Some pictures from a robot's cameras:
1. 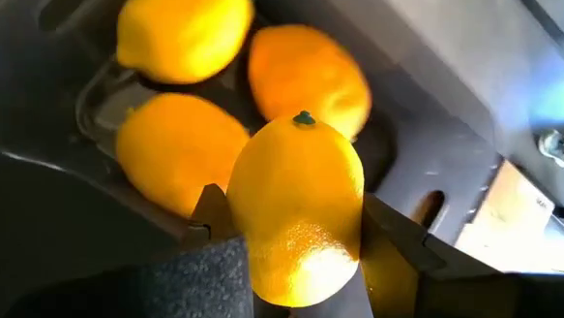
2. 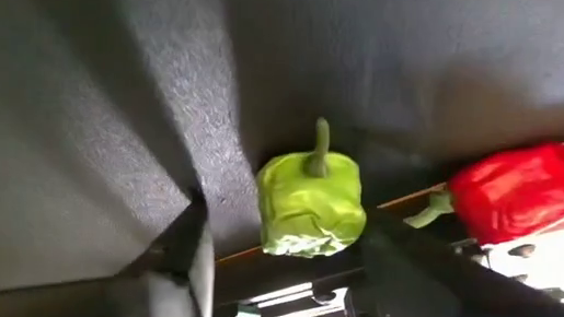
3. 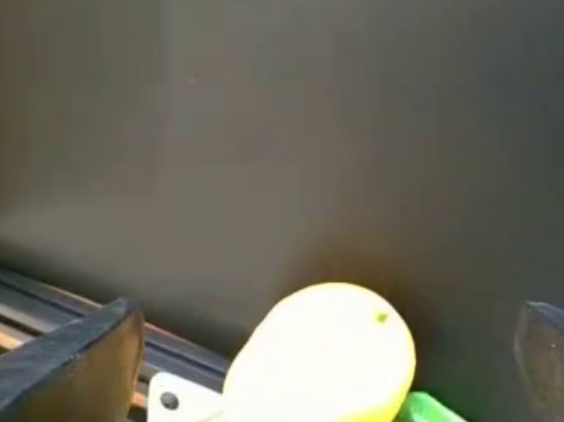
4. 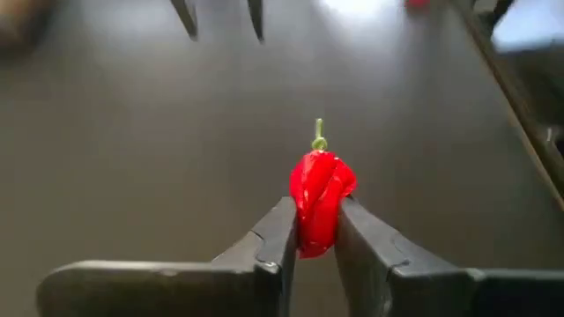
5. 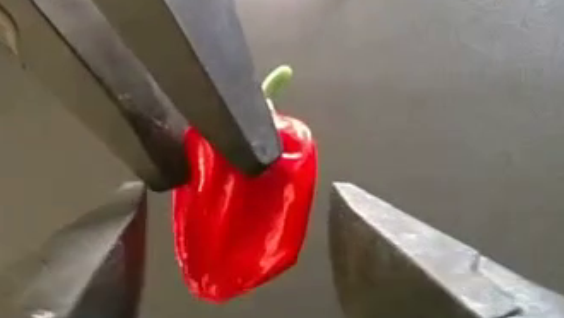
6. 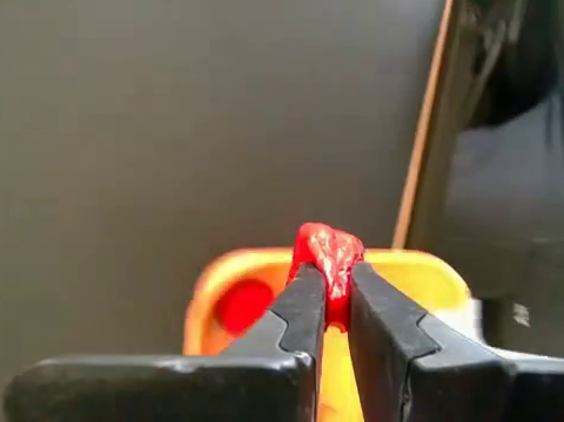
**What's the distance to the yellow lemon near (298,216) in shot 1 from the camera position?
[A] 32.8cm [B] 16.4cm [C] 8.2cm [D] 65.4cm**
[C] 8.2cm

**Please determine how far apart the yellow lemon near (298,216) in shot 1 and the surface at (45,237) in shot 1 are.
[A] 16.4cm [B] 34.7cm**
[A] 16.4cm

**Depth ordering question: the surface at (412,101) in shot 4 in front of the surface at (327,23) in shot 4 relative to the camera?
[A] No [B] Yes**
[B] Yes

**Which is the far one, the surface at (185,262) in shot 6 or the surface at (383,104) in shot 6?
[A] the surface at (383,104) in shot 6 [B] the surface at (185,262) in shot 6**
[A] the surface at (383,104) in shot 6

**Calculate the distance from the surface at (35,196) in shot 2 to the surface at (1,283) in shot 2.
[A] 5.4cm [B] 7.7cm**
[B] 7.7cm

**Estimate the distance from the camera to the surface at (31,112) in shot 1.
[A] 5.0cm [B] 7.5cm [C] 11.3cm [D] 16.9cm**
[D] 16.9cm

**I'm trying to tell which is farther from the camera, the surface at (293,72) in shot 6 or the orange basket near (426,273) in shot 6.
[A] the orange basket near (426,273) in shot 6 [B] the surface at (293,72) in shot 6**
[B] the surface at (293,72) in shot 6

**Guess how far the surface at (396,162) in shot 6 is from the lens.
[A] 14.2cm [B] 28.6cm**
[B] 28.6cm

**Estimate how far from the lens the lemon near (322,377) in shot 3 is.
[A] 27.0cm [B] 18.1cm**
[B] 18.1cm

